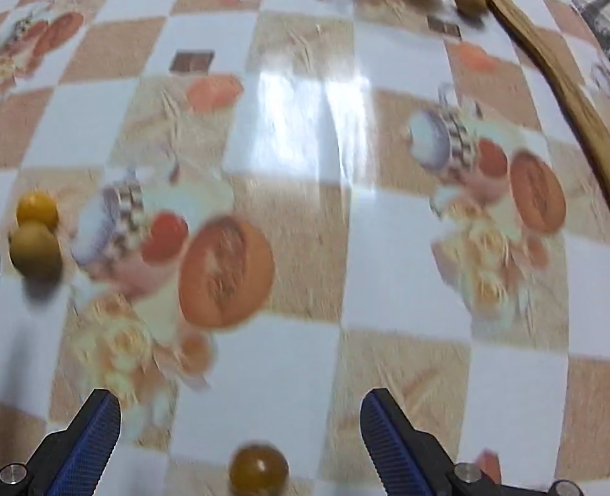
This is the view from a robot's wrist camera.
<question>Of the spot at column 14, row 71 and the lone amber tomato at column 258, row 473, which is a longer way from the camera?</question>
<answer>spot at column 14, row 71</answer>
<question>Distance of the spot at column 350, row 405 from the lens (cm)? Leave out the unit.</question>
<answer>14.9</answer>
<question>how much farther is the spot at column 240, row 34 compared to the spot at column 413, row 213
(in cm) Leave out the unit.</question>
<answer>3.8</answer>
<question>What depth does the camera see the spot at column 98, row 171 at (cm)? Leave out the unit.</question>
<answer>18.0</answer>
<question>Give me the depth of the spot at column 416, row 125. (in cm) Leave out the unit.</question>
<answer>19.7</answer>
